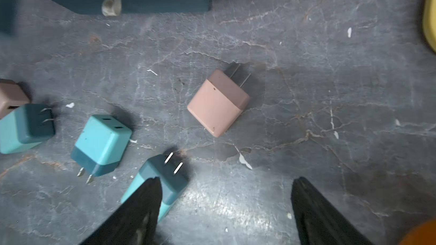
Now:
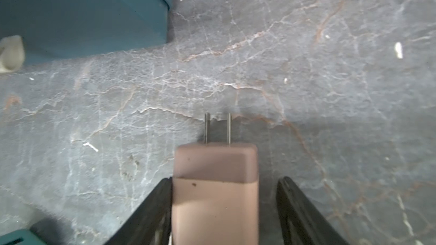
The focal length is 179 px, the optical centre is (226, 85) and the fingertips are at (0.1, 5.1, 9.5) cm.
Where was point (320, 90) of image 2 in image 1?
[300, 51]
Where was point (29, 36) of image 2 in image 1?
out of view
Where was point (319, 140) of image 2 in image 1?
[294, 78]
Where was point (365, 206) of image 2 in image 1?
[312, 114]
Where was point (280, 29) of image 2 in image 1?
[282, 11]
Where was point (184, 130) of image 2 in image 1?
[214, 67]
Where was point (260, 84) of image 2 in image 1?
[265, 44]
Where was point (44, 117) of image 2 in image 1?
[118, 51]
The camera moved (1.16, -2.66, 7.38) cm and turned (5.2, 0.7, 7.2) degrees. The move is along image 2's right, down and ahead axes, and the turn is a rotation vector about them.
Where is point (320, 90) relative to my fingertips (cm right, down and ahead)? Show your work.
Match in image 1: (300, 51)
Lens distortion: small, but non-square pixels can throw off triangulation
Depth: about 10.4 cm
Right of the camera = (x - centre x) * depth / focal length = (320 - 226) * 10.4 / 179 = 5.5 cm
Down from the camera = (y - centre y) * depth / focal length = (90 - 85) * 10.4 / 179 = 0.3 cm
From the fingertips = (right, down, depth) - fingertips = (5.5, 0.3, 10.4) - (0.1, 5.1, 9.5) = (5.4, -4.8, 0.9) cm
Between the fingers? no
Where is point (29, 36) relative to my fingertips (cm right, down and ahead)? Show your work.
Match in image 1: out of view, so can't triangulate
Depth: about 10.9 cm
Right of the camera: about -12.0 cm
Down from the camera: about -2.8 cm
From the fingertips = (right, down, depth) - fingertips = (-12.0, -2.8, 10.9) - (0.1, 5.1, 9.5) = (-12.1, -7.9, 1.4) cm
Between the fingers? no
